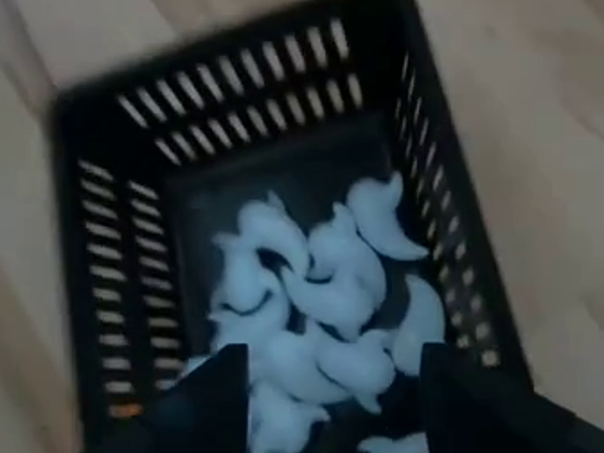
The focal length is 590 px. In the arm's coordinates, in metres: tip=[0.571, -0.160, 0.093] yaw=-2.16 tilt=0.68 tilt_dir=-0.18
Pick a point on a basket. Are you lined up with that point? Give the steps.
Basket: pixel (288, 108)
Where the gripper would land if it went straight down: (385, 386)
Offset right in the image ≈ -0.027 m
Offset up in the image ≈ 0.090 m
Image right, in the arm's axes = (cos(yaw), sin(yaw)) = (cos(-2.16), sin(-2.16)) = (-0.556, -0.831)
Image up, in the arm's axes = (-sin(yaw), cos(yaw)) = (0.831, -0.556)
Move = offset right × image right + offset up × image up = -0.027 × (-0.556, -0.831) + 0.090 × (0.831, -0.556) = (0.090, -0.028) m
New position = tip + move = (0.571, -0.160) + (0.090, -0.028) = (0.661, -0.188) m
Length of the move = √(0.090² + (-0.028)²) = 0.094 m
Lined up (within 0.02 m)? 0.094 ≥ 0.02, so no
